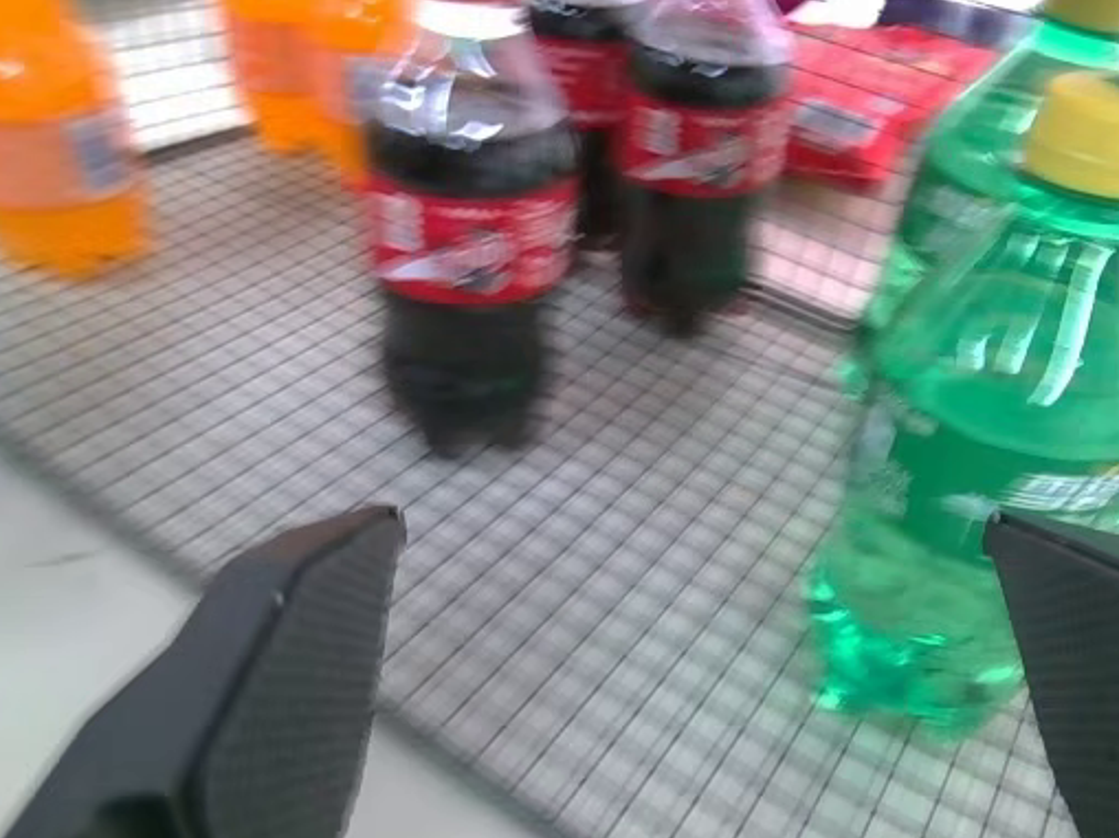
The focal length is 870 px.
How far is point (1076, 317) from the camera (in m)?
0.163
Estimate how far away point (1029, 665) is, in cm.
9.3
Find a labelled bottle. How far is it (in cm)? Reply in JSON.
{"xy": [473, 155], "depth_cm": 23.6}
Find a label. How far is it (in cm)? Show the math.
Position in the image: (442, 249)
Opposite edges: (372, 240), (569, 242)
Span in pixels = √((569 - 372)² + (242 - 240)²) = 197 px
Real span ≈ 6.0 cm
Distance = focal length · real span / span in pixels = 870 · 6.0 / 197 = 26.5 cm
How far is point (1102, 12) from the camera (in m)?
0.197
